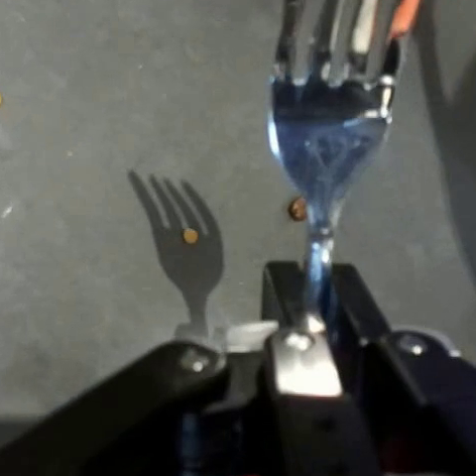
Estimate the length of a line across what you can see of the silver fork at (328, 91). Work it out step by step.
Physical size ≈ 2.5 cm
Endpoints: (271, 77), (391, 107)
Apparent size = √((391 - 271)² + (107 - 77)²) = 124 px
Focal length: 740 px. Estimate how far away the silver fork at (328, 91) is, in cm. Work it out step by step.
Depth = focal length · physical size / apparent size = 740 · 2.5 / 124 = 14.9 cm
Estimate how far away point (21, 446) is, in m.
0.099
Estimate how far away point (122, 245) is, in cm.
24.3
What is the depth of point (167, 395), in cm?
11.1
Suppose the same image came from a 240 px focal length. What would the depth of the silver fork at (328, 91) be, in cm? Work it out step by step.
Depth = focal length · physical size / apparent size = 240 · 2.5 / 124 = 4.8 cm
